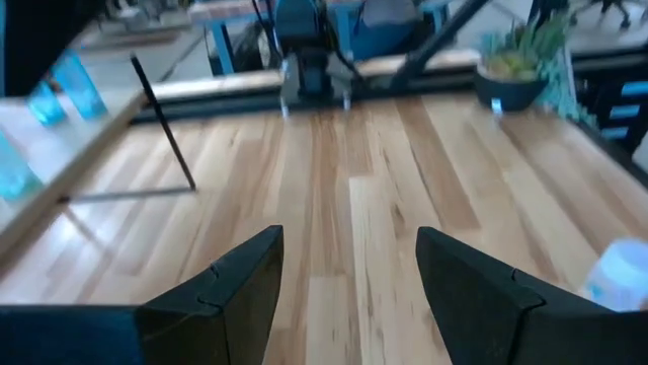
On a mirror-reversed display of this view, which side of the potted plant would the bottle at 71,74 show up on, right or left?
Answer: Right
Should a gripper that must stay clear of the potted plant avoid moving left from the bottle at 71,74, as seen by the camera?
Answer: No
